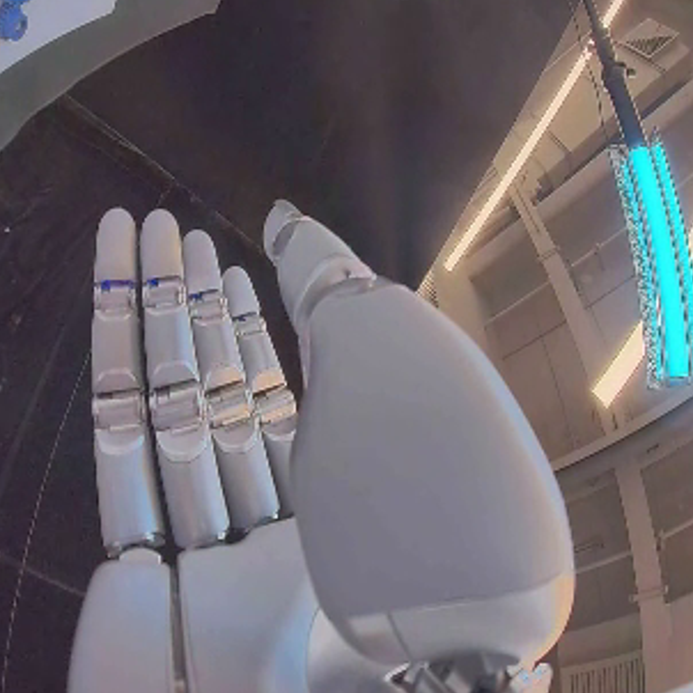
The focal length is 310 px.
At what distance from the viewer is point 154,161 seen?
2.184 ft

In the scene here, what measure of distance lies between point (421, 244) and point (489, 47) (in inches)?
25.60

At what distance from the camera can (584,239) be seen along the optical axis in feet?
7.442

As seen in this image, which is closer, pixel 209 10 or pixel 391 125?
pixel 209 10

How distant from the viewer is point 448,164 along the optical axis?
998 mm

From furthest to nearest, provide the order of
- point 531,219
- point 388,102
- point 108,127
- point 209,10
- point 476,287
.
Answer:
point 476,287 → point 531,219 → point 388,102 → point 108,127 → point 209,10

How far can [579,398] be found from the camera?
213.4 centimetres

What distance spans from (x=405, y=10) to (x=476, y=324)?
246.5 centimetres

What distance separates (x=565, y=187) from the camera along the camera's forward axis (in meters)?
2.337

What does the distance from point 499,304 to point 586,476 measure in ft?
5.110

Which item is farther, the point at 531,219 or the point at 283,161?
the point at 531,219

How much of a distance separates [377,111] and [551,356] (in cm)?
239.8

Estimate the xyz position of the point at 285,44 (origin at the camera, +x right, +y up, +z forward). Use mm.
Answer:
(-147, 596, 612)

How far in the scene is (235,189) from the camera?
82.3 cm

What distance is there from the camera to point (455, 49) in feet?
2.383

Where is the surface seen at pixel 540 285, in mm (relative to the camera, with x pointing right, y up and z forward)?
(1757, 424, 2467)

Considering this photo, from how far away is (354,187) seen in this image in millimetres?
956

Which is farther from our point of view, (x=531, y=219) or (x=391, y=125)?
(x=531, y=219)

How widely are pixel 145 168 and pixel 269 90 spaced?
1.204 ft

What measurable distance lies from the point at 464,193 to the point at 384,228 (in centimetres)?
34.7

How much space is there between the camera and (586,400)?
2072mm

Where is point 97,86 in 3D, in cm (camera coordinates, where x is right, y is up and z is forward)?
(-59.1, 49.1, 48.3)

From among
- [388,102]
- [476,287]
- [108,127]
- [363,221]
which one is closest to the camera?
[108,127]
